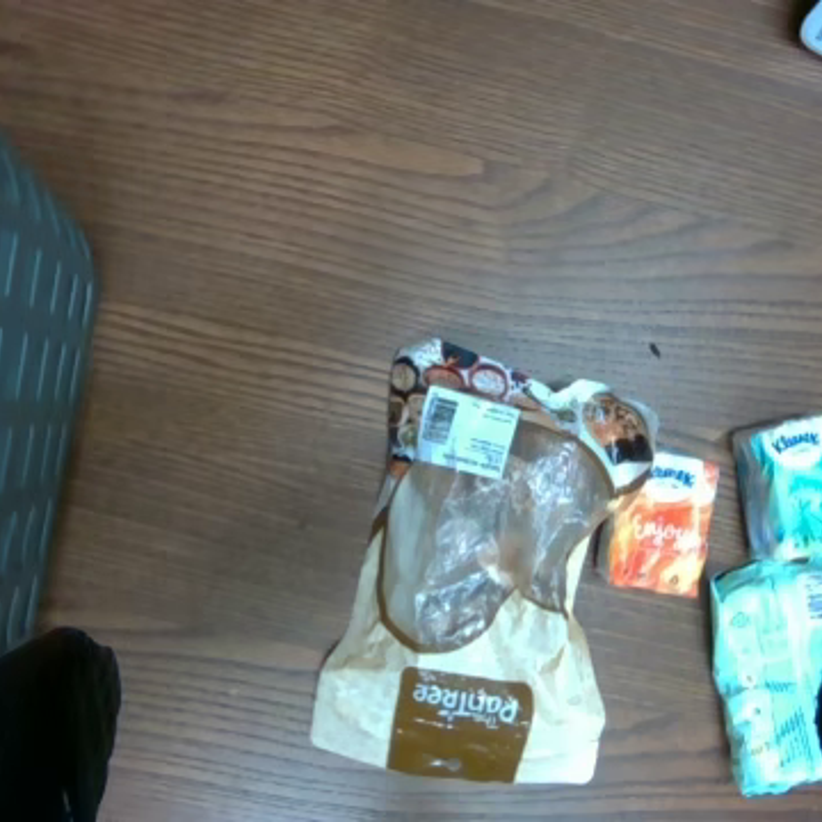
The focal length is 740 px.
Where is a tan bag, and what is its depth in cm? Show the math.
Pixel: (455, 686)
Endpoints: (444, 774), (537, 383)
Size in pixels = √((537 − 444)² + (774 − 383)²) = 402 px
Physical size ≈ 20.9 cm
Depth = focal length × physical size / size in pixels = 740 × 20.9 / 402 = 38.5 cm
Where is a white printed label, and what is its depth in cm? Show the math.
Pixel: (466, 432)
Endpoints: (422, 421), (510, 445)
Size in pixels = √((510 − 422)² + (445 − 421)²) = 91 px
Physical size ≈ 4.7 cm
Depth = focal length × physical size / size in pixels = 740 × 4.7 / 91 = 38.2 cm
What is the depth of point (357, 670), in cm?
38.4
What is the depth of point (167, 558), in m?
0.398
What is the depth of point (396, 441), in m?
0.397
